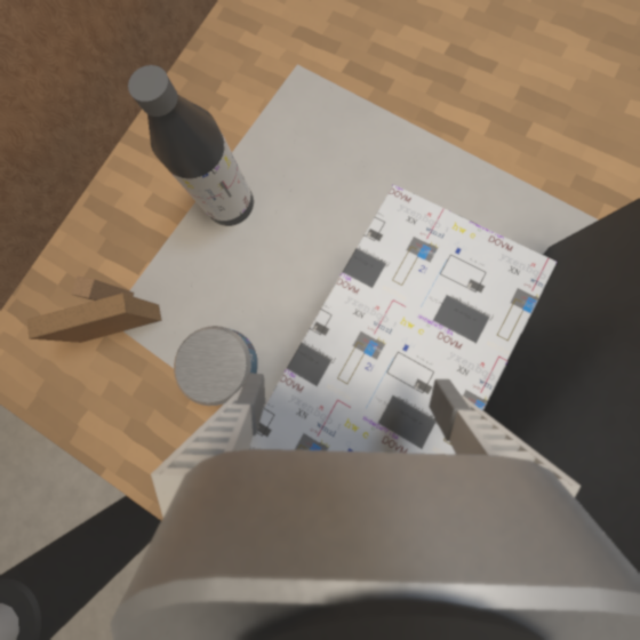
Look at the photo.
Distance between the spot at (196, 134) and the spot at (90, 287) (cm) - 18.9 centimeters
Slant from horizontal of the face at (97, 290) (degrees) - 89 deg
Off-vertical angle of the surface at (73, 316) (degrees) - 90 deg
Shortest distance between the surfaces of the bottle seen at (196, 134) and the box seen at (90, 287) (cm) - 13.3 centimeters
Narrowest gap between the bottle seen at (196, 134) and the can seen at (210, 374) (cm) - 13.1 centimeters
